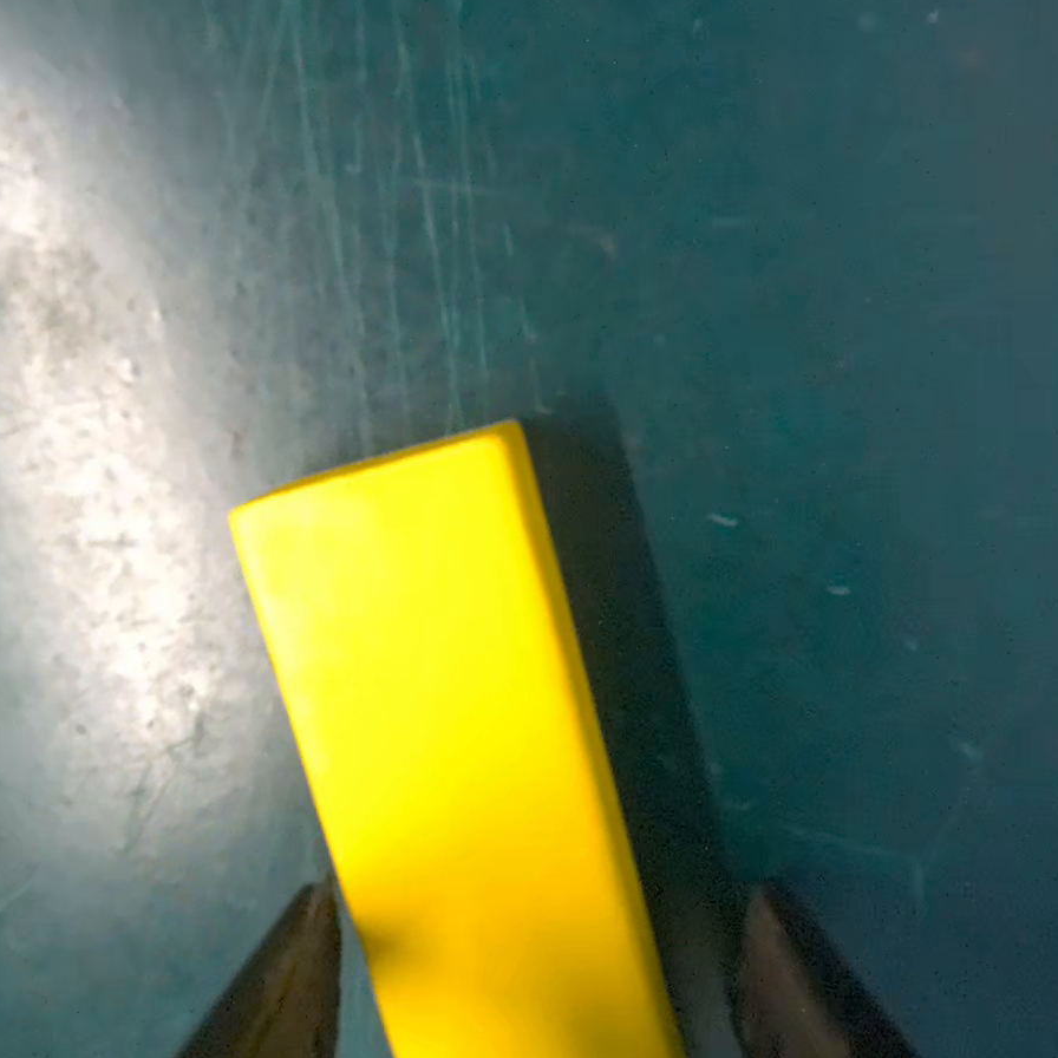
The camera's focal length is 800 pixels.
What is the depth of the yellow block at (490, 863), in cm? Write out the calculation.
Real size ≈ 2.9 cm
Edges: (348, 903), (624, 827)
Apparent size = √((624 - 348)² + (903 - 827)²) = 286 px
Distance from the camera = focal length × real size / apparent size = 800 × 2.9 / 286 = 8.1 cm
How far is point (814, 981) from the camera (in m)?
0.078
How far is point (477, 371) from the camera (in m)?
0.091
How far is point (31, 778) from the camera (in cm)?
10.3
